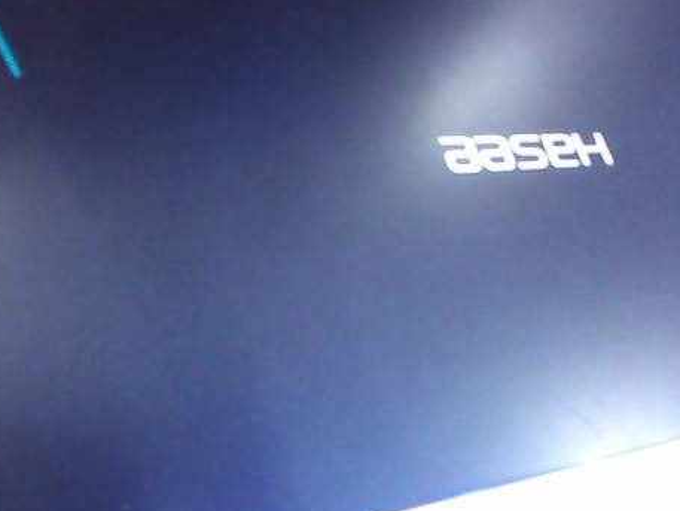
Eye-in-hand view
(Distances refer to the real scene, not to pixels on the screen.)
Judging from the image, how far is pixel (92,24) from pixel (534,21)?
Roughly 0.118 m
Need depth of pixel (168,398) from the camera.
Roughly 0.115 m
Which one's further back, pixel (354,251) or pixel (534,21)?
Pixel (534,21)
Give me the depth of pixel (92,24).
Roughly 0.142 m
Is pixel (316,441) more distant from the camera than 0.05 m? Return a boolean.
True
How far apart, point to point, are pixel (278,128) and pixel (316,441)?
Roughly 0.067 m
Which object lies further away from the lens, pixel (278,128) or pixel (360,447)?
Pixel (278,128)
